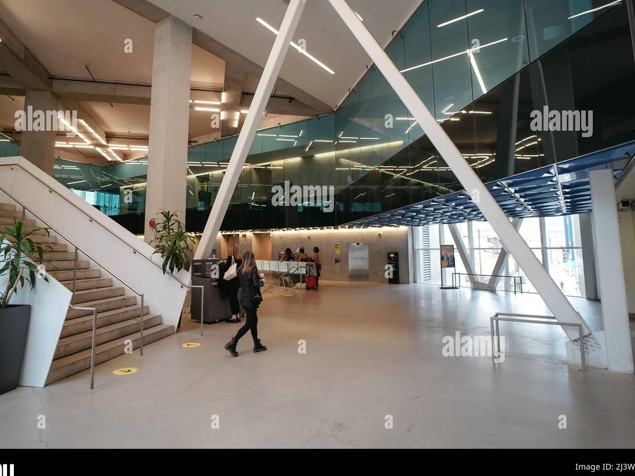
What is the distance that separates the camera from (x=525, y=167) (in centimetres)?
537

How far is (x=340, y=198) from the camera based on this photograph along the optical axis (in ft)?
55.3

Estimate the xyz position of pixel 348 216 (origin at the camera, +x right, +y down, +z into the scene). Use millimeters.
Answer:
(1342, -963, 15913)

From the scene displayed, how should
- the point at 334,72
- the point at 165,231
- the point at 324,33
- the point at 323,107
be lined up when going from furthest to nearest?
the point at 323,107 → the point at 334,72 → the point at 324,33 → the point at 165,231

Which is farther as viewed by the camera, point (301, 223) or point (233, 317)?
point (301, 223)

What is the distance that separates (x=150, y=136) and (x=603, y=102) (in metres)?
9.27

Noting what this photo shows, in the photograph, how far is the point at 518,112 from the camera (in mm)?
5557

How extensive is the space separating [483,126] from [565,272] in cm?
1225

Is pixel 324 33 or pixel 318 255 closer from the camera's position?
pixel 324 33

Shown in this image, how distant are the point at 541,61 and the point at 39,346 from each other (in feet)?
25.0

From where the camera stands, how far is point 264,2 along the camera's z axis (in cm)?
874

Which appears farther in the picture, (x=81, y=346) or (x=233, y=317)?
(x=233, y=317)

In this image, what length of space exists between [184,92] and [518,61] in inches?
309

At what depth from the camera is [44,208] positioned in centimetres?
785

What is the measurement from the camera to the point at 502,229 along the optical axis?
18.3ft

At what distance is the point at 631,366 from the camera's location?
204 inches

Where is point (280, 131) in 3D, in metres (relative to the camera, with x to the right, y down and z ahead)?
(-2.05, -5.86, 19.44)

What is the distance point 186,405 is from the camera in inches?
152

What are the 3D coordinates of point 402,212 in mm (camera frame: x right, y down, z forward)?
(2751, -850, 11900)

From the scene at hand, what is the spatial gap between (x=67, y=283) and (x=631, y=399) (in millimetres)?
8254

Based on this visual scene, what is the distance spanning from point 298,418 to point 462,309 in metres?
8.24

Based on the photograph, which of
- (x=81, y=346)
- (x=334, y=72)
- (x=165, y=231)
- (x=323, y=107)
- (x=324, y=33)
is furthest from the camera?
(x=323, y=107)

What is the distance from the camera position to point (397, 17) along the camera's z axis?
9623 mm
